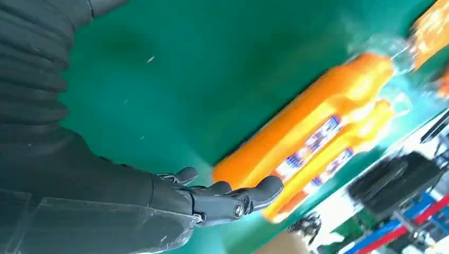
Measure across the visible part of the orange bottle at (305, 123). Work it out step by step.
Actual size: about 6.9 cm
Edges: (289, 104), (324, 144)
Size in pixels = sqrt((324 - 289)^2 + (144 - 104)^2) = 53 px
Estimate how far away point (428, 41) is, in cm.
34.4
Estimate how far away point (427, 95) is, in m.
0.499
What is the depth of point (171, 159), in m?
0.287
